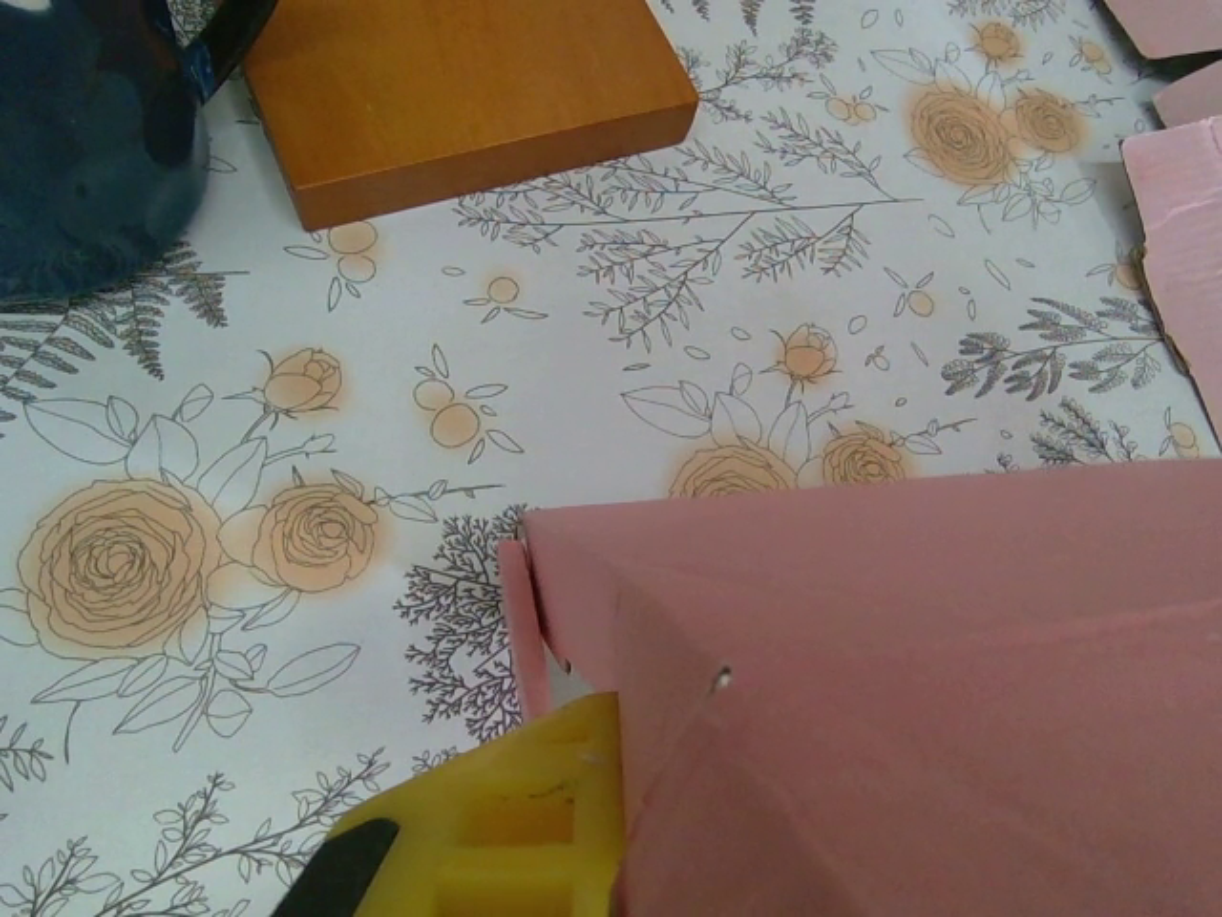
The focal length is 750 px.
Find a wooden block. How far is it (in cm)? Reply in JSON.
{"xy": [396, 104], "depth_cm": 19.8}
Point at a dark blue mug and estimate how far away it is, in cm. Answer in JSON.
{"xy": [104, 142], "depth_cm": 14.8}
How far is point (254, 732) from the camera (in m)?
0.16
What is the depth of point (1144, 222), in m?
0.26
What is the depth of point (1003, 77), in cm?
28.3
